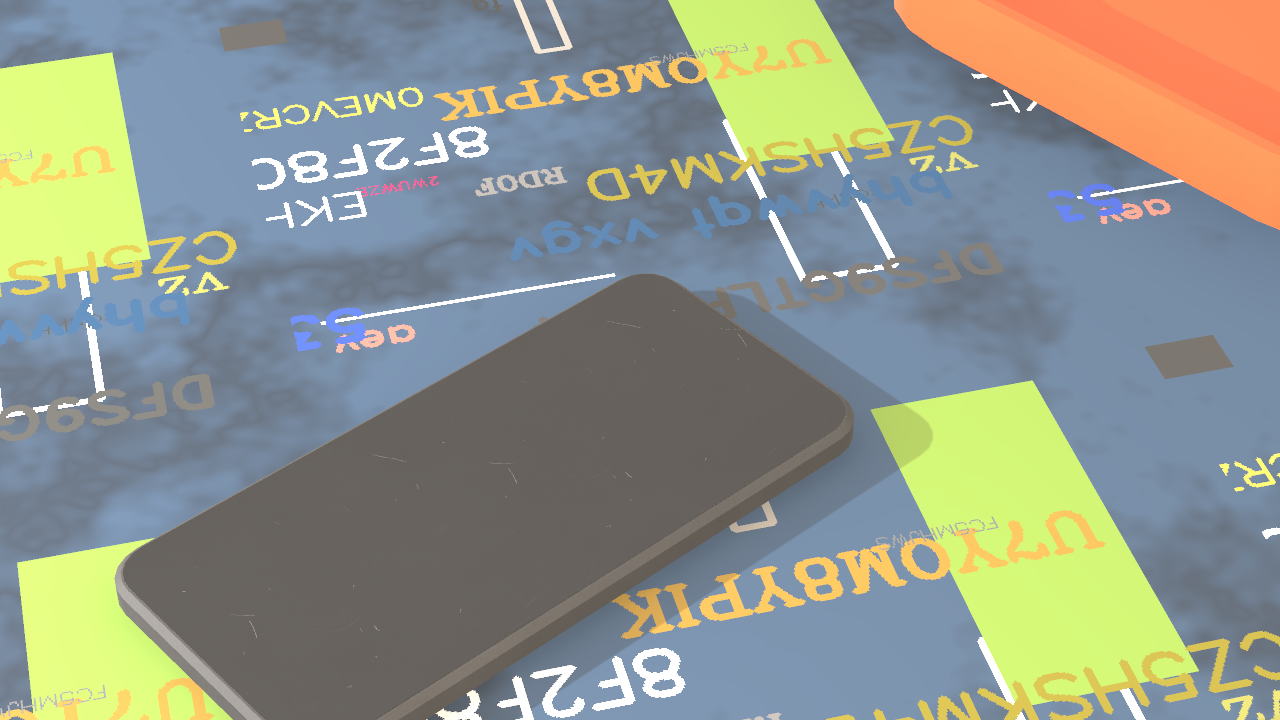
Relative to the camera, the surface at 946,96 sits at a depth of 0.70 meters.
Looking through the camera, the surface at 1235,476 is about 0.59 meters away.
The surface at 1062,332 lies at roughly 0.63 meters from the camera.
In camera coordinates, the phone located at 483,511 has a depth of 0.57 meters.
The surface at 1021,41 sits 0.69 meters from the camera.
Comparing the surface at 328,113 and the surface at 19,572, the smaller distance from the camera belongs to the surface at 19,572.
